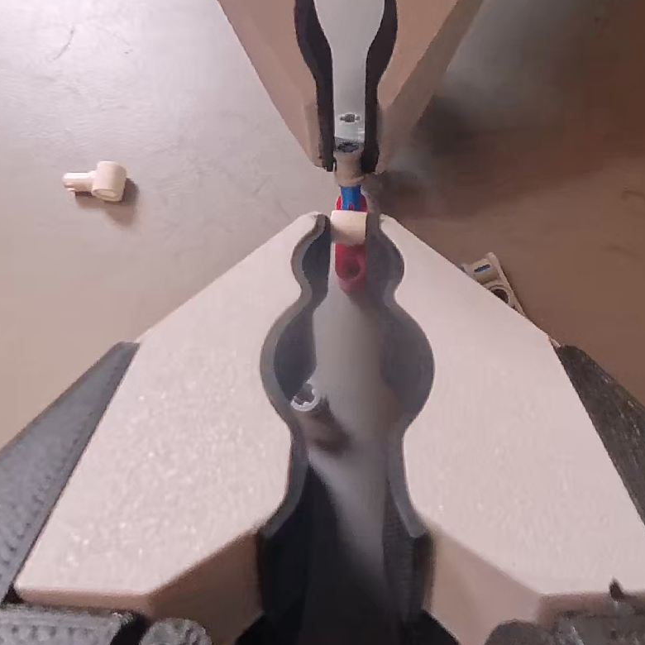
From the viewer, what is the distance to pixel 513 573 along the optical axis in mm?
67

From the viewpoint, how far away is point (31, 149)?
185 mm

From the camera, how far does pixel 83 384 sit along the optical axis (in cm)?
9.1

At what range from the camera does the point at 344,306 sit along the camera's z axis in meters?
0.159
